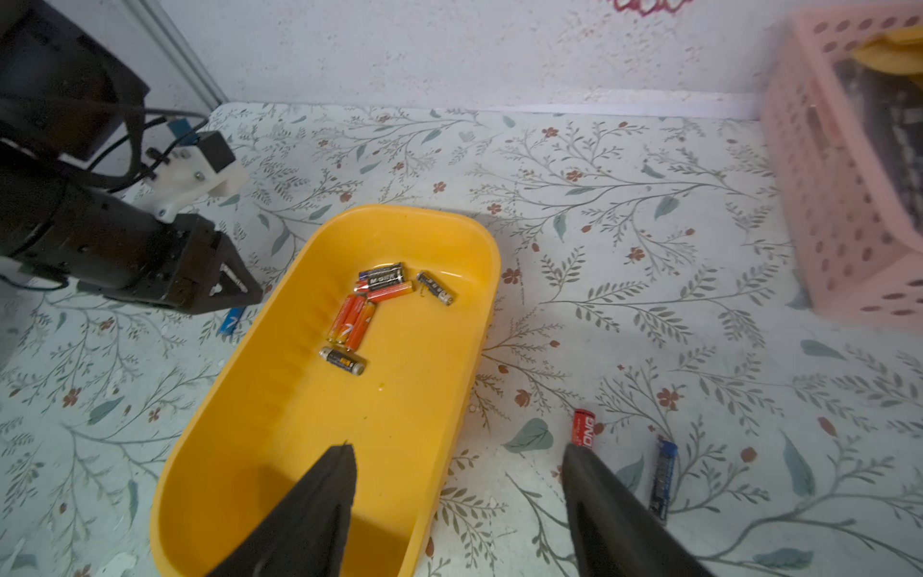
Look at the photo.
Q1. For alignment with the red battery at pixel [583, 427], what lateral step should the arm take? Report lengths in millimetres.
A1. Right 81 millimetres

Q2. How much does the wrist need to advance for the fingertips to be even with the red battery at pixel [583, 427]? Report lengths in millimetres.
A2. About 86 millimetres

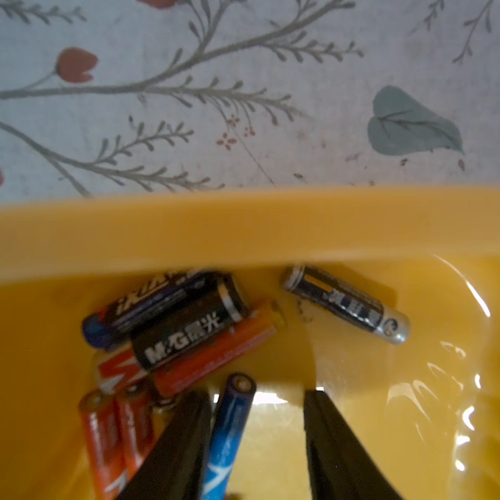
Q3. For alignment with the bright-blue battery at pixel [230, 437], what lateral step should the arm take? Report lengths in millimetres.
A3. Left 11 millimetres

